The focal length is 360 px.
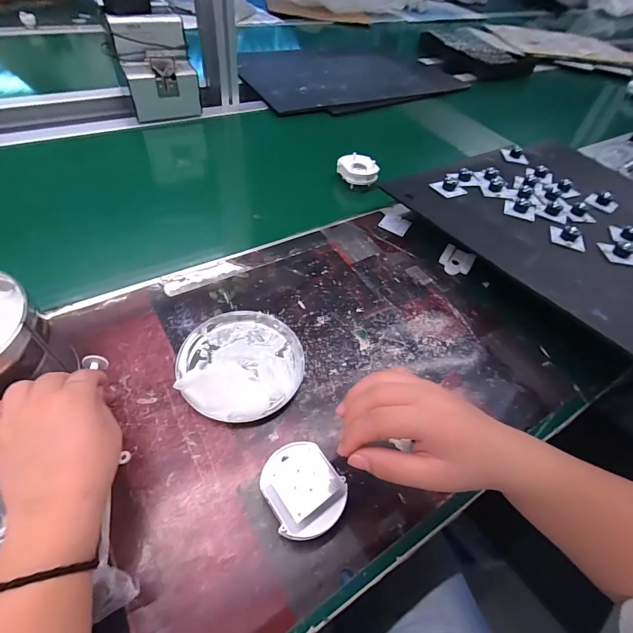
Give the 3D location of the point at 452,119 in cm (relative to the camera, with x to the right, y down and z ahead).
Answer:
(31.7, -45.7, 83.2)

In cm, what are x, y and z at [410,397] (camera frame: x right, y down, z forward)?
(6.5, 5.5, 24.5)

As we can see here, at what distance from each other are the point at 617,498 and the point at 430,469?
0.15 m

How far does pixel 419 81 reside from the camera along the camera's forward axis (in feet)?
3.09

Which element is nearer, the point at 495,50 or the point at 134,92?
the point at 134,92

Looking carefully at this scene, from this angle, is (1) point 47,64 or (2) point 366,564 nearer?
(2) point 366,564

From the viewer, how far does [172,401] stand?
1.161 ft

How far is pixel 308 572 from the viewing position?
0.920 ft

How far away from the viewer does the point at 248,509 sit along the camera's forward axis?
0.998ft

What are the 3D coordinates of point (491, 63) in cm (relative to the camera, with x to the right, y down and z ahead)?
(54.8, -79.1, 112.0)

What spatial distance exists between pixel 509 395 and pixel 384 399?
0.739ft

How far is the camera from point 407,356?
41.4cm

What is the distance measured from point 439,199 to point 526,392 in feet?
0.98

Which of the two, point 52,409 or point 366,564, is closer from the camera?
point 52,409

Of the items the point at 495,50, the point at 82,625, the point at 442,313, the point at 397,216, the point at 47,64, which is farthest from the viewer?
the point at 47,64

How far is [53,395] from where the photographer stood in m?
0.25

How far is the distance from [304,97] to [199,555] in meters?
0.86

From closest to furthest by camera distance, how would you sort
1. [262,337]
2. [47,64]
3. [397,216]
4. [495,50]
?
[262,337] < [397,216] < [495,50] < [47,64]

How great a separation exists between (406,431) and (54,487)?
0.739ft

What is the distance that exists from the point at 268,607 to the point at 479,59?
57.51 inches

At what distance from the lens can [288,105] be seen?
76.6 centimetres

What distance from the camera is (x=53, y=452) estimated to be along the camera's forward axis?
0.763 feet

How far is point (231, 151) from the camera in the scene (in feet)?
2.80
